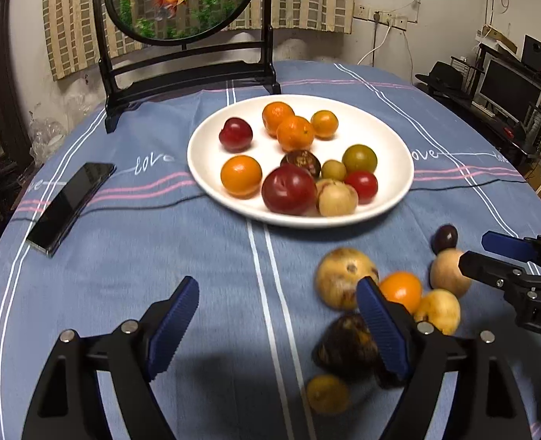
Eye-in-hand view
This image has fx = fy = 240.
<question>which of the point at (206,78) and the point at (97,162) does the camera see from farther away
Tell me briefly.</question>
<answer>Looks like the point at (206,78).</answer>
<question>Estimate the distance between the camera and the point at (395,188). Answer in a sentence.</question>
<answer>It's 21.6 cm away.</answer>
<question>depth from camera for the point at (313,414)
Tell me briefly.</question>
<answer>11.3 cm from the camera.</answer>
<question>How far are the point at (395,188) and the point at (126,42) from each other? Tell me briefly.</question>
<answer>About 110.3 cm apart.</answer>
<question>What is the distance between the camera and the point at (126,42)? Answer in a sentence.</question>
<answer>It's 65.5 cm away.</answer>
